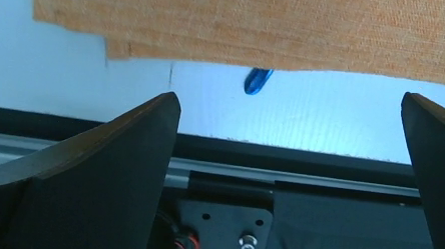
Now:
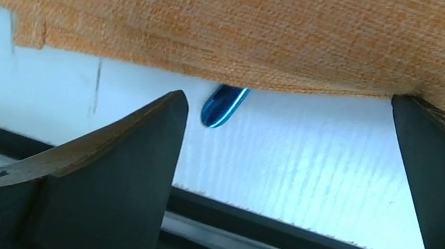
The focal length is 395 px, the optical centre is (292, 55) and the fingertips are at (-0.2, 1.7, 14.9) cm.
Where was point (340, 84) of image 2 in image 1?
[330, 59]
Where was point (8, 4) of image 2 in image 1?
[108, 33]
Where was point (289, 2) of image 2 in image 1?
[298, 14]
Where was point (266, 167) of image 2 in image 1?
[288, 116]
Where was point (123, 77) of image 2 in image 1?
[188, 72]
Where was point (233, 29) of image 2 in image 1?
[266, 33]
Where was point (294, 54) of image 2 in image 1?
[303, 43]
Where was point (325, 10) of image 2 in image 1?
[320, 16]
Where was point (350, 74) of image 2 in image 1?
[336, 51]
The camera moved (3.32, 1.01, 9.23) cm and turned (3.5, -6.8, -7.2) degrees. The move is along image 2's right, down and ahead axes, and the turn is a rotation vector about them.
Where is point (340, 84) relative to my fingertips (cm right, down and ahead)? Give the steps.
In image 1: (330, 59)
Lens distortion: small
Corrected for the turn = (330, 59) rotated by (-3.5, 6.8, 7.2) degrees = (376, 91)
Parallax in x = 376 - 340 = 36 px
Pixels from centre = 376 - 292 = 84 px
Depth = (focal length · move right - pixels from centre · move ahead) / parallax = (395 · 3.32 - 84 · 9.23) / 36 = (1311.4 - 775.32) / 36 = 536.08 / 36 = 14.9 cm
Right of the camera = (x - centre x) · depth / focal length = (340 - 292) · 14.9 / 395 = 1.8 cm
Down from the camera = (y - centre y) · depth / focal length = (84 - 55) · 14.9 / 395 = 1.1 cm
From the fingertips = (right, down, depth) - fingertips = (1.8, 1.1, 14.9) - (-0.2, 1.7, 14.9) = (2.0, -0.6, 0.0) cm
Between the fingers? yes
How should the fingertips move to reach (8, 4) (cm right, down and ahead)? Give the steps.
In image 1: (108, 33)
Lens distortion: small
Corrected for the turn = (108, 33) rotated by (-3.5, 6.8, 7.2) degrees = (165, 39)
Parallax in x = 165 - 8 = 157 px
Pixels from centre = 165 - 292 = -127 px
Depth = (focal length · move right - pixels from centre · move ahead) / parallax = (395 · 3.32 - (-127) · 9.23) / 157 = (1311.4 - (-1172.21)) / 157 = 2483.61 / 157 = 15.8 cm
Right of the camera ≈ -11.6 cm
Down from the camera ≈ -2.1 cm
From the fingertips = (right, down, depth) - fingertips = (-11.6, -2.1, 15.8) - (-0.2, 1.7, 14.9) = (-11.4, -3.8, 0.9) cm
Between the fingers? no
